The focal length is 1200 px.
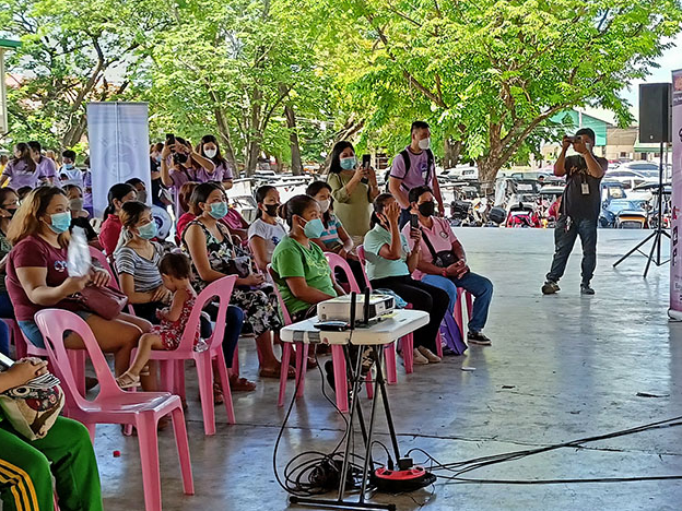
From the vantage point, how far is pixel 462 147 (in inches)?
975

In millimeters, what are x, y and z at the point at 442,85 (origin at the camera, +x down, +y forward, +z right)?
(-3325, 23590, 1988)

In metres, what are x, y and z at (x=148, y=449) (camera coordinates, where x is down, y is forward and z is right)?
(0.72, 4.48, -0.71)

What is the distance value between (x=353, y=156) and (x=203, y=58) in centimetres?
1716

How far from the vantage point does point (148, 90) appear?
27709mm

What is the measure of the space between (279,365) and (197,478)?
2.31 meters

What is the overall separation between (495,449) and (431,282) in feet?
8.14

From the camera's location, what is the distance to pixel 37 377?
3.83 meters

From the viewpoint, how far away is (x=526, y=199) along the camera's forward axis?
89.6ft

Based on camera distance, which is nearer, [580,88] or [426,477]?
[426,477]

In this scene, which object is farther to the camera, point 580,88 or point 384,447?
point 580,88

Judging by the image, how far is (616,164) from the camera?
39.6m

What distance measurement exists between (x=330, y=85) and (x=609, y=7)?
709 cm

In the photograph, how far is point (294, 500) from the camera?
184 inches

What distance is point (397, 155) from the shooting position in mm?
10005

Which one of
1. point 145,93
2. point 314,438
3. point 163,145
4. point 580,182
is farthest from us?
point 145,93

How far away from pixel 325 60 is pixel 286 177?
316 centimetres

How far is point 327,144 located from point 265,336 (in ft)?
73.6

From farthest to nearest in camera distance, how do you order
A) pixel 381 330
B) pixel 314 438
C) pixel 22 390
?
pixel 314 438
pixel 381 330
pixel 22 390

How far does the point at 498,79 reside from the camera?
22.9 metres

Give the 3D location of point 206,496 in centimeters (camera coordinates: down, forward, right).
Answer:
(97, 483, -54)

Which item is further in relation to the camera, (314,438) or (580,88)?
(580,88)

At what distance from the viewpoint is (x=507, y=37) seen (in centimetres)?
2237
